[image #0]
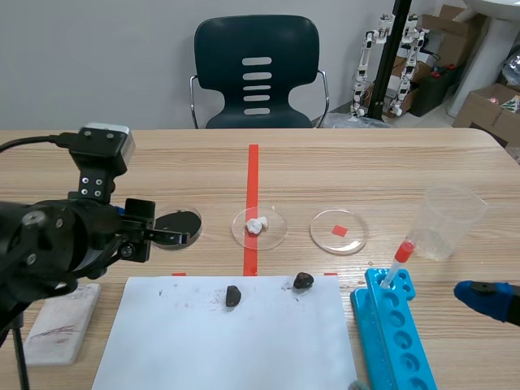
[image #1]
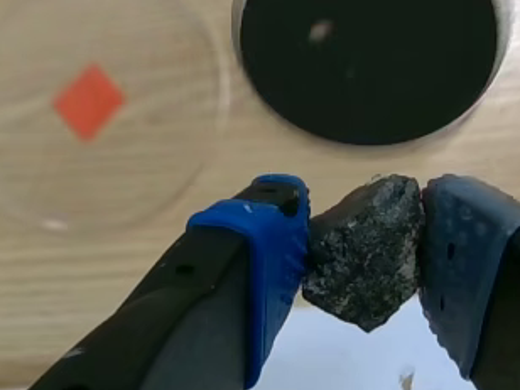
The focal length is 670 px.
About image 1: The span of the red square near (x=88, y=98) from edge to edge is 2 cm.
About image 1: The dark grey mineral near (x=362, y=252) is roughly 2 cm across.
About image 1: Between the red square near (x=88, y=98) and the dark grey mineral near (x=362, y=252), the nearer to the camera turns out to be the dark grey mineral.
